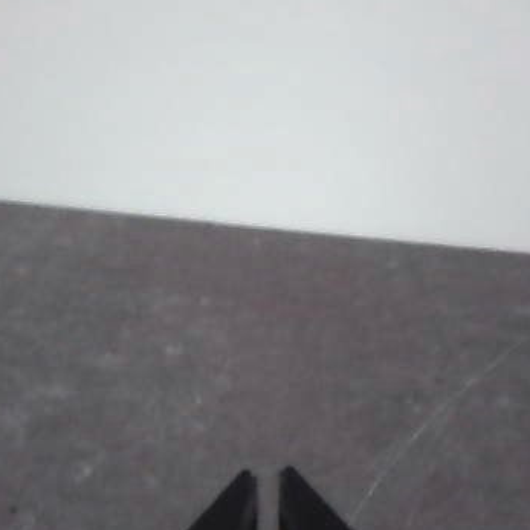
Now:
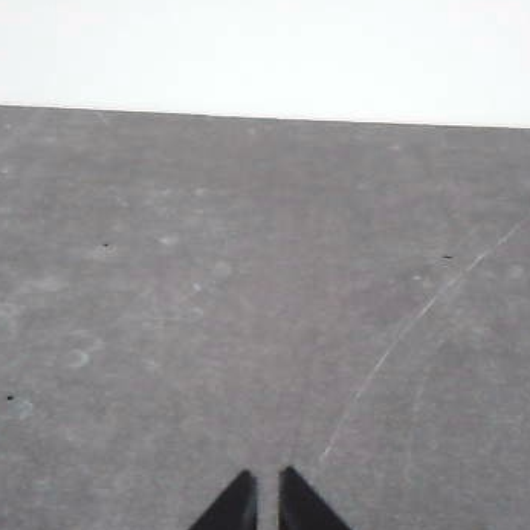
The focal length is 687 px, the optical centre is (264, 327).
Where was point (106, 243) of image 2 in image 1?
[114, 350]
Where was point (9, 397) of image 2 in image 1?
[13, 510]
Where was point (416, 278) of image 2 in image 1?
[408, 402]
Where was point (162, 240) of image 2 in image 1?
[167, 350]
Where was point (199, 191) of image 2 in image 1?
[204, 301]
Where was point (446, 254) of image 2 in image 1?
[437, 378]
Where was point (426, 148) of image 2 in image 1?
[421, 268]
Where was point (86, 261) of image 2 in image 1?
[93, 369]
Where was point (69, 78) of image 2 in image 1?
[87, 182]
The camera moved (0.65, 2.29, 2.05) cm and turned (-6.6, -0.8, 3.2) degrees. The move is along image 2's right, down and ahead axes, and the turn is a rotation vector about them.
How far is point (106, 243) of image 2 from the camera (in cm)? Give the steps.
Same point in image 1: (114, 350)
Lens distortion: small
With the camera's turn undone = (114, 350) rotated by (6.6, 0.8, -3.2) degrees = (123, 279)
Shift in y = 279 − 243 = 36 px
Pixels from centre = 279 − 327 = -48 px
Depth = (focal length × move down − pixels from centre × move ahead) ÷ shift = (687 × 2.29 − (-48) × 2.05) ÷ 36 = (1573.23 − (-98.4)) ÷ 36 = 1671.63 ÷ 36 = 46.4 cm
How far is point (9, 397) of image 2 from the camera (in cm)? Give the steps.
Same point in image 1: (13, 510)
Lens distortion: small
With the camera's turn undone = (13, 510) rotated by (6.6, 0.8, -3.2) degrees = (38, 440)
Shift in y = 440 − 397 = 43 px
Pixels from centre = 440 − 327 = 113 px
Depth = (focal length × move down − pixels from centre × move ahead) ÷ shift = (687 × 2.29 − 113 × 2.05) ÷ 43 = (1573.23 − 231.65) ÷ 43 = 1341.58 ÷ 43 = 31.2 cm
